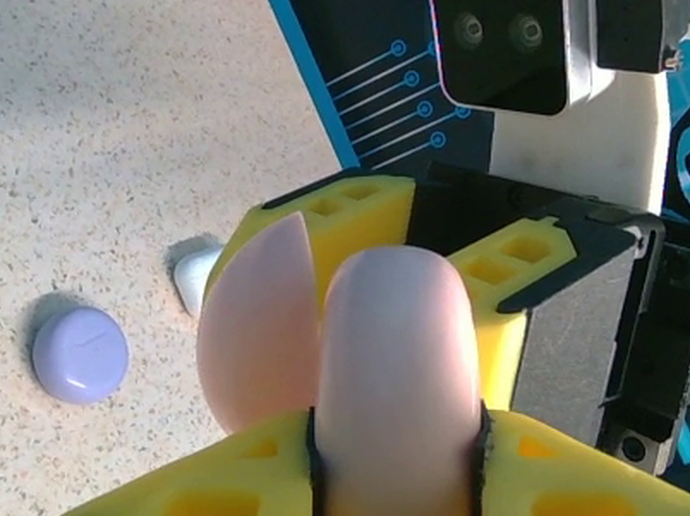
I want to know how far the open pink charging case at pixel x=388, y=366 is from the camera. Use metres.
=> about 0.077 metres
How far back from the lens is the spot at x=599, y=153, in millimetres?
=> about 164 millimetres
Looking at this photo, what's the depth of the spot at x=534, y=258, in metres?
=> about 0.135 metres
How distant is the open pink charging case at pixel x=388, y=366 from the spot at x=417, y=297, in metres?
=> about 0.010 metres
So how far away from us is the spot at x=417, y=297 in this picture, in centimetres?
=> about 8.2 centimetres
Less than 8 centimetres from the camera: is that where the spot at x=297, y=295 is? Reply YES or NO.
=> NO
